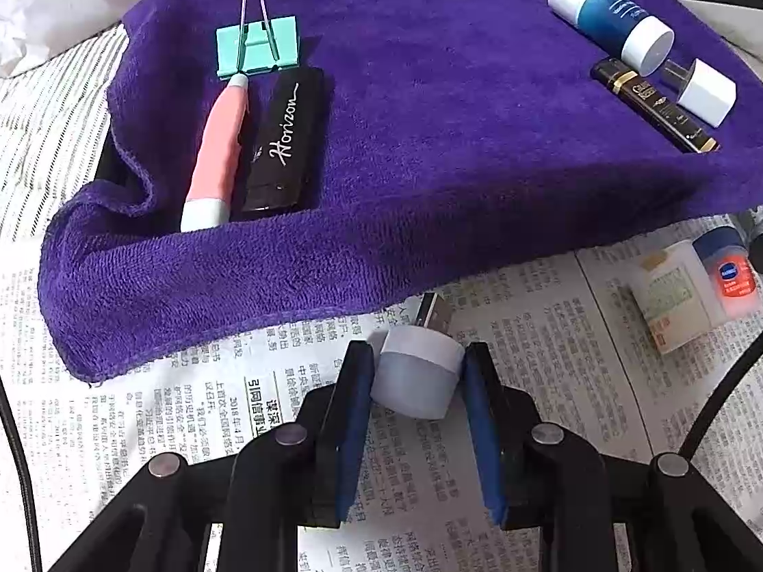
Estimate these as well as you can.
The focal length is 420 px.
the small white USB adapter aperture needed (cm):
2
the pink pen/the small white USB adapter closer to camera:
small white USB adapter
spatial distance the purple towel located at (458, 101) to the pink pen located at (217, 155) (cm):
11
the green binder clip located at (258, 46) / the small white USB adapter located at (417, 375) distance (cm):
17
